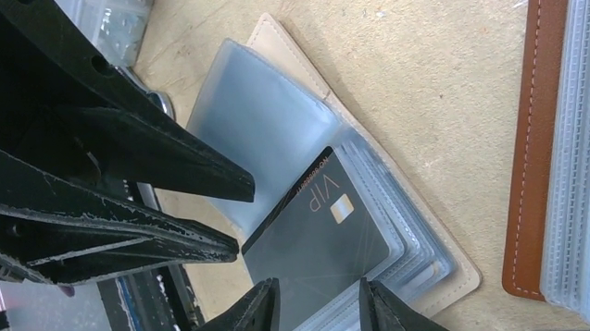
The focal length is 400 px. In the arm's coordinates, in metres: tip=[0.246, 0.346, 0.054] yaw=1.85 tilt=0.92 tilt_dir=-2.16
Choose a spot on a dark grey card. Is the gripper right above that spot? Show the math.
Dark grey card: at (316, 244)
Going straight down, the gripper lands at: (355, 284)
Offset right in the image ≈ -0.021 m
Offset up in the image ≈ 0.014 m
Image right, in the arm's axes = (cos(yaw), sin(yaw)) = (cos(1.85), sin(1.85)) = (-0.276, 0.961)
Image up, in the arm's axes = (-sin(yaw), cos(yaw)) = (-0.961, -0.276)
Move = offset right × image right + offset up × image up = -0.021 × (-0.276, 0.961) + 0.014 × (-0.961, -0.276) = (-0.008, -0.024) m
Target = tip + move = (0.246, 0.346) + (-0.008, -0.024) = (0.238, 0.322) m
Distance to move = √((-0.008)² + (-0.024)²) = 0.025 m
Lined up (within 0.02 m)? 0.025 ≥ 0.02, so no
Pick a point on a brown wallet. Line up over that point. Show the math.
Brown wallet: at (553, 8)
Going straight down, the gripper lands at: (355, 284)
Offset right in the image ≈ 0.068 m
Offset up in the image ≈ 0.095 m
Image right, in the arm's axes = (cos(yaw), sin(yaw)) = (cos(1.85), sin(1.85)) = (-0.276, 0.961)
Image up, in the arm's axes = (-sin(yaw), cos(yaw)) = (-0.961, -0.276)
Move = offset right × image right + offset up × image up = 0.068 × (-0.276, 0.961) + 0.095 × (-0.961, -0.276) = (-0.110, 0.039) m
Target = tip + move = (0.246, 0.346) + (-0.110, 0.039) = (0.136, 0.385) m
Distance to move = √((-0.110)² + 0.039²) = 0.117 m
Lined up before moving (within 0.02 m)? 0.117 ≥ 0.02, so no
